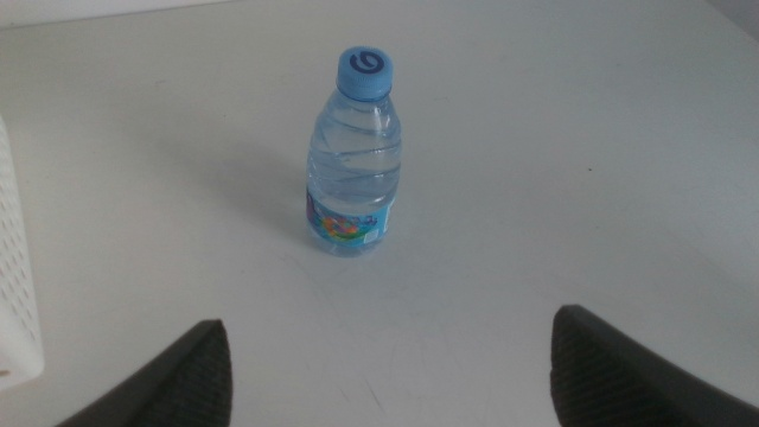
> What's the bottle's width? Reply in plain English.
Probably around 5.9 cm.
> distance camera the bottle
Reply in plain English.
Looks like 32.1 cm.
